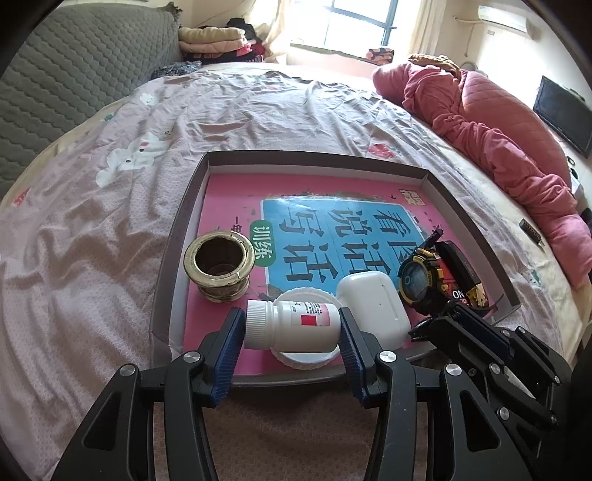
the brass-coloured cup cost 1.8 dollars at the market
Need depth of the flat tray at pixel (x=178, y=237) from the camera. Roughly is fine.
about 6 in
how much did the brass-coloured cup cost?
1.8 dollars
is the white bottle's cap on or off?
it's on
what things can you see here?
a white bottle, a brass-coloured cup, a rounded white case, a round white lid, a black watch, a tray, a bed with pink bedding, a window and some folded blankets.
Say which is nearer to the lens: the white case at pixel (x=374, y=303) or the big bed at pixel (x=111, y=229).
the white case
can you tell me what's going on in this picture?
a black gripper is reaching over a bed toward a shallow pink-bottomed tray holding a few small items, with a white bottle between its fingers.
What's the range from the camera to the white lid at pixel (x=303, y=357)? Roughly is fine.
about 4 in
